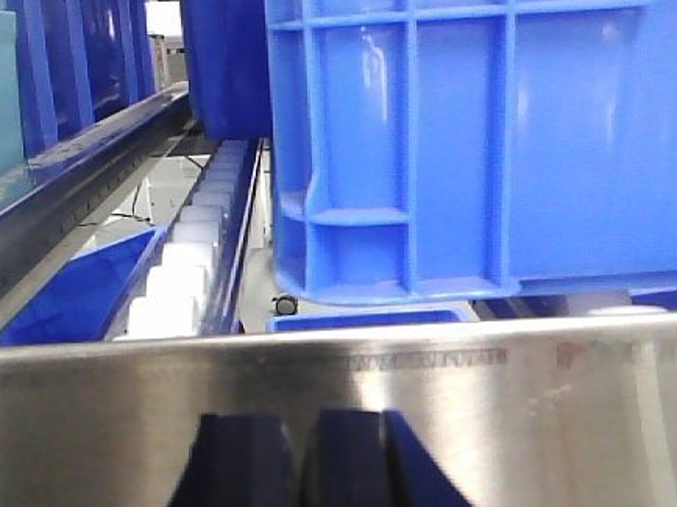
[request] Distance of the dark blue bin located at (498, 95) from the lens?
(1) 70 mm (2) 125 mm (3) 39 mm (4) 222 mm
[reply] 4
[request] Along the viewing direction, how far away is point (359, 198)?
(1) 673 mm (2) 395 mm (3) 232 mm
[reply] 3
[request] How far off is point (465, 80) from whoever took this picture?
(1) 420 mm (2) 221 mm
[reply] 2
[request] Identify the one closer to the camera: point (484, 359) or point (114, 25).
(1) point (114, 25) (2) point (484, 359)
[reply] 2
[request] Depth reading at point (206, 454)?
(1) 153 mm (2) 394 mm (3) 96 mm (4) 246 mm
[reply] 3
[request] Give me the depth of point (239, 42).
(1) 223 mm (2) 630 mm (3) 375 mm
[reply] 2
